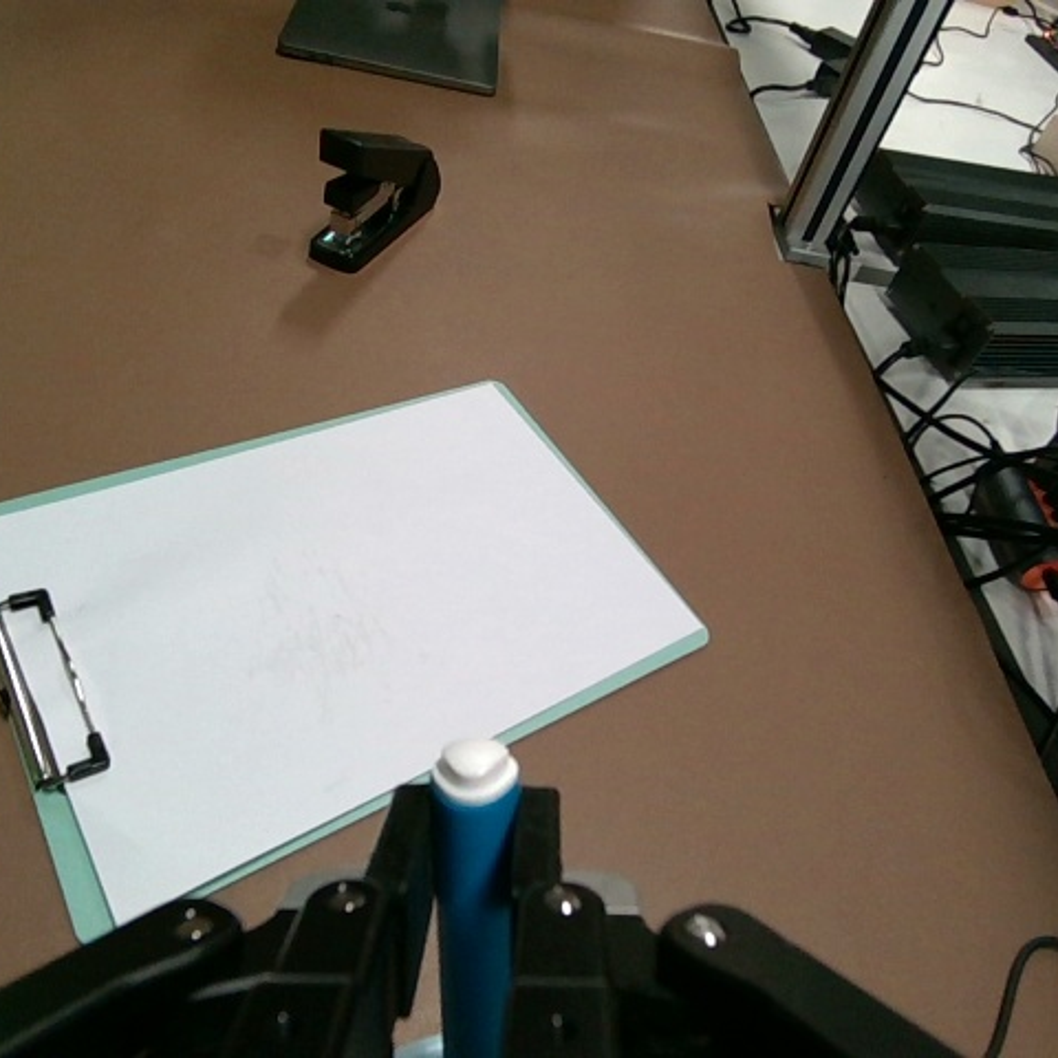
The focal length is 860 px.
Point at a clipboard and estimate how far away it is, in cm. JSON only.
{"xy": [294, 611], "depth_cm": 40.5}
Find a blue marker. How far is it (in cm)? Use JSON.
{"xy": [474, 776], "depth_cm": 13.9}
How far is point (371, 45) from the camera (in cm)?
84.7
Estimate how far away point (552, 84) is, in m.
0.901
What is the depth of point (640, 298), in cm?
65.6
